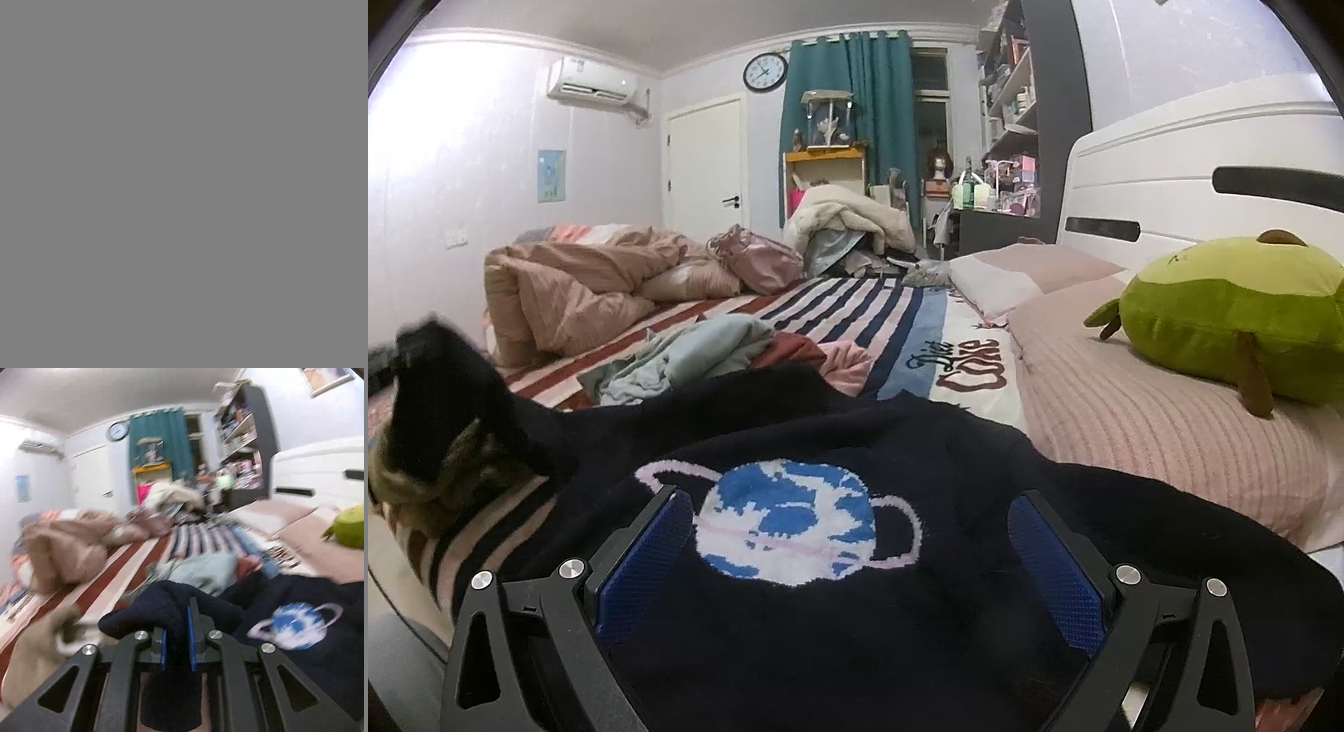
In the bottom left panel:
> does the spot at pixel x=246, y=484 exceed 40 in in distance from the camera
yep
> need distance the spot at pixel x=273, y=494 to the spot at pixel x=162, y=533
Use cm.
Close to 111.0 cm.
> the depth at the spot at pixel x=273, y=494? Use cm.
It's about 139.3 cm away.
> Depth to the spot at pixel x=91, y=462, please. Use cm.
I'd say 274.2 cm.
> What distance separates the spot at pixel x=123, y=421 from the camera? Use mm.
That's 2512 mm.
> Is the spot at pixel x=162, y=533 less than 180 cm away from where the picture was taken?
yep
